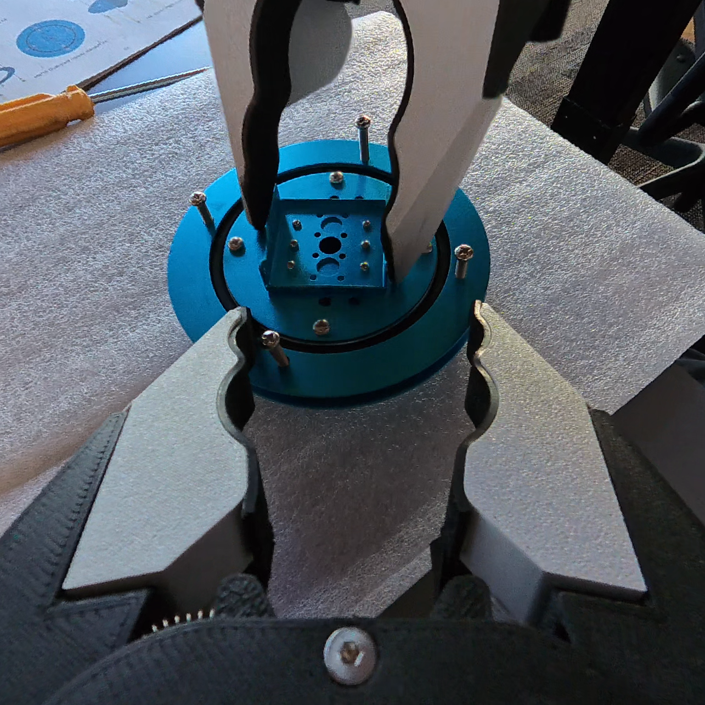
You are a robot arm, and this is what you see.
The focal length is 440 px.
Operator: Looking at this photo, what's the depth of the loose upright screws seen at [364, 135] in inches? Format: JSON
Robot: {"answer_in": 7}
Operator: Which is the far one, the point at [186, 2] or the point at [359, 259]? Format: JSON
Robot: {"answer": "point at [186, 2]"}
Operator: How do the point at [550, 405] and the point at [207, 277] compare, which is closer to the camera? Format: JSON
Robot: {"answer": "point at [550, 405]"}
Operator: distance camera the point at [136, 253]
Use inches. Format: JSON
Robot: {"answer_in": 8}
Operator: Distance of the point at [96, 541] relative to the loose upright screws seen at [364, 135] in inches? Format: JSON
Robot: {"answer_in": 6}
Operator: What's the depth to the point at [96, 541] in inches? Format: JSON
Robot: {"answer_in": 3}
Operator: Find the depth of the point at [333, 54]. Use inches. Format: JSON
Robot: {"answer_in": 6}
